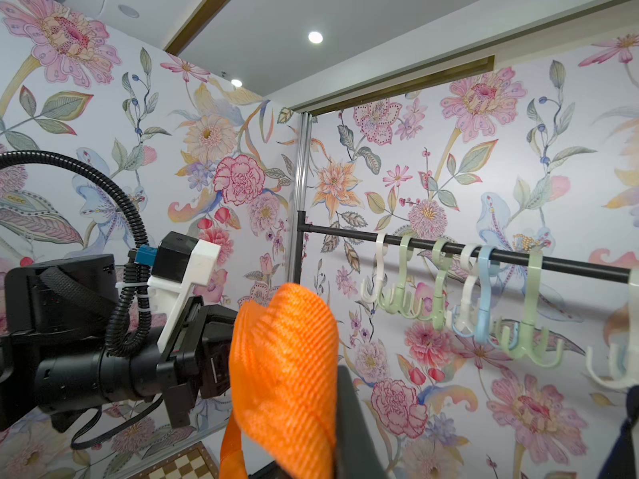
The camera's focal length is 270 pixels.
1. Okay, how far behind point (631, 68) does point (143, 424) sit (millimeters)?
Close to 323 millimetres.
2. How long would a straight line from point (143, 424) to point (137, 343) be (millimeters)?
Looks like 678 millimetres.
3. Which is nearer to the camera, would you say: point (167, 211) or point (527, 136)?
Point (527, 136), I think.
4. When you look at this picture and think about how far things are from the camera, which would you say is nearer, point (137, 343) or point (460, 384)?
Point (137, 343) is nearer the lens.
